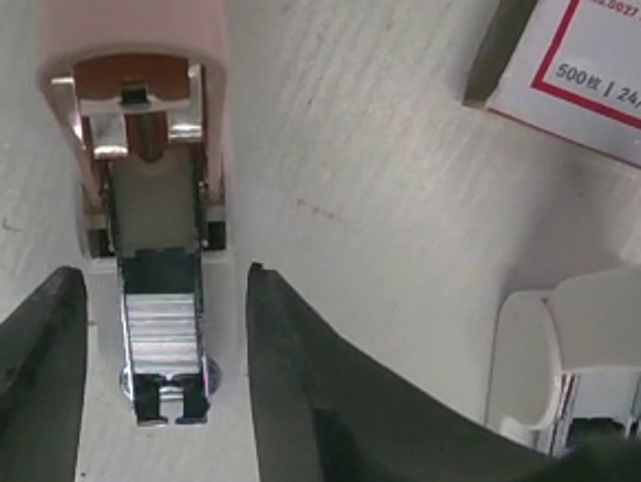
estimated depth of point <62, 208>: 16.1 cm
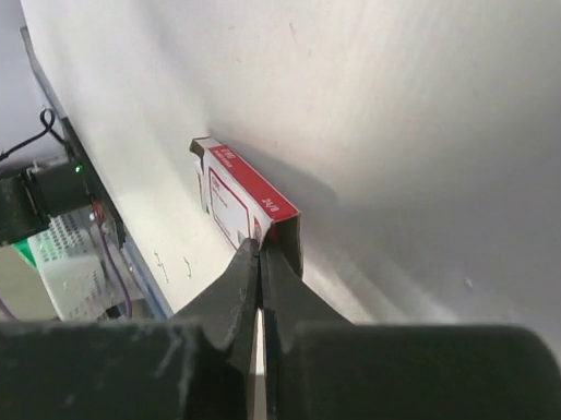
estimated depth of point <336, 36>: 11.0 cm
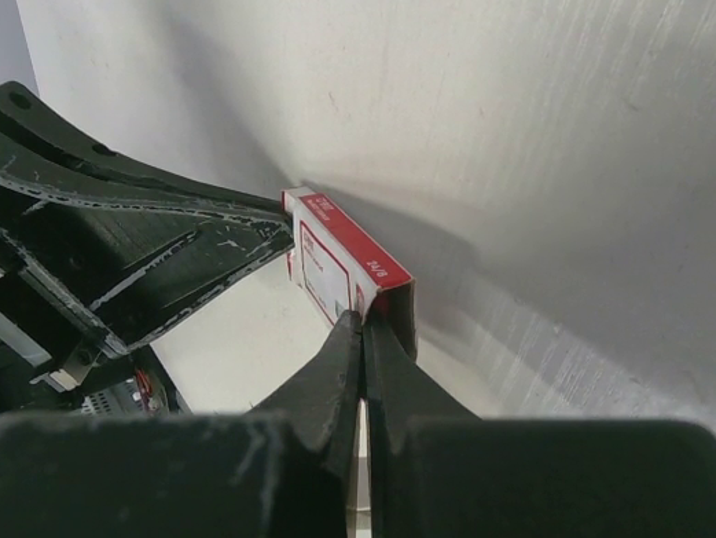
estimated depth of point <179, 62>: 25.6 cm
